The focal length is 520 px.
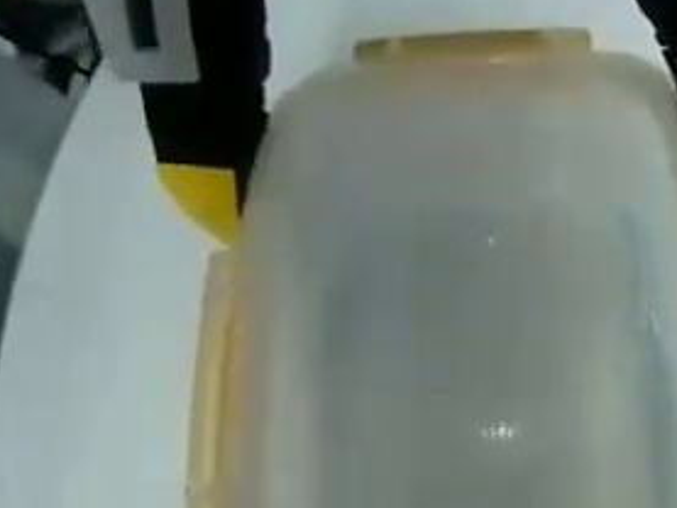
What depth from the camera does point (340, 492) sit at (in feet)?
0.428

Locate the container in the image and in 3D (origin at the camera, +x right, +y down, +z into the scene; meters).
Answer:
[494,428], at (0.041, 0.047, 0.129)

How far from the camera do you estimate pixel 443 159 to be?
15.1 centimetres

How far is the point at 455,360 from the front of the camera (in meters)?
0.138

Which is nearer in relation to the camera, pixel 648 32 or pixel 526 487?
pixel 526 487

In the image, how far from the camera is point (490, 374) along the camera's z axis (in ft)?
0.442

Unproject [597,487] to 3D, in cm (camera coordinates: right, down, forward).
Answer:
(6.5, 6.2, 11.4)

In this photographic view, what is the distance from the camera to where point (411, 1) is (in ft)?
0.819

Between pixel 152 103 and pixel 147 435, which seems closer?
pixel 152 103

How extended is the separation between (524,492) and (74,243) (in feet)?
0.775

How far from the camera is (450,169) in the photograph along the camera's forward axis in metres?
0.150

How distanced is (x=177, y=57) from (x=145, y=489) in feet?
0.524

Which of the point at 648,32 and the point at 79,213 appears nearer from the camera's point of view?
the point at 648,32

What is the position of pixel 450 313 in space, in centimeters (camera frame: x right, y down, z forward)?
(3.2, 1.7, 14.3)

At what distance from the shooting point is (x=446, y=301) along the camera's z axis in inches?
5.66

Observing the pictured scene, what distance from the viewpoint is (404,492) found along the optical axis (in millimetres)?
128

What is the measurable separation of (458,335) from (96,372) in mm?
161

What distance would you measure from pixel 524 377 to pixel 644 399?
0.114 ft
